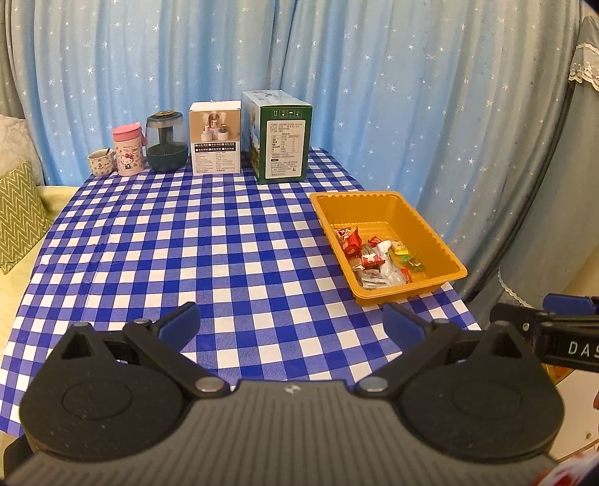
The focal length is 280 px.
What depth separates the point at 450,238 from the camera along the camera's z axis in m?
1.142

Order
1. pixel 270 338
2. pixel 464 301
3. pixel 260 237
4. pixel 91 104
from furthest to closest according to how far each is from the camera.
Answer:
pixel 464 301, pixel 91 104, pixel 260 237, pixel 270 338

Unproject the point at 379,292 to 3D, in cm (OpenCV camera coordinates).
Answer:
(11.7, 7.5, 35.8)

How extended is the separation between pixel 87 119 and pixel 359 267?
1.185m

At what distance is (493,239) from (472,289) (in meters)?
0.331

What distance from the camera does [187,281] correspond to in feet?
1.400

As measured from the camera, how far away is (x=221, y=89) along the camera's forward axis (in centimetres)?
88.2

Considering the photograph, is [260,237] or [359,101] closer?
[260,237]

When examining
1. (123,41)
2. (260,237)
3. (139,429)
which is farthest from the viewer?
(123,41)

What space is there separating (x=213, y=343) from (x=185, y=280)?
0.129 meters

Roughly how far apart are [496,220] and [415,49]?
2.812ft

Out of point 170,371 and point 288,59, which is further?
point 288,59

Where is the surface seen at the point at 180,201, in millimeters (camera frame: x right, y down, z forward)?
(-254, -79, 604)

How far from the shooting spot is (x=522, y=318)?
0.132 m

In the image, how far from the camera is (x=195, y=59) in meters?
0.782

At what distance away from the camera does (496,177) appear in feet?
3.030

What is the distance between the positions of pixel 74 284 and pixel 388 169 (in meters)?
1.055

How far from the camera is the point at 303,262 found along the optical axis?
0.485m

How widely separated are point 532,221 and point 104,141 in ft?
6.088

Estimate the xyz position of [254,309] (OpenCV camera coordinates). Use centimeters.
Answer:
(-5.4, 10.8, 39.8)

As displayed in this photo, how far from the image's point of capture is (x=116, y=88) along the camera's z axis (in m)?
0.811

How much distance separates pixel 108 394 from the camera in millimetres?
48

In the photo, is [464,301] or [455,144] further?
[464,301]
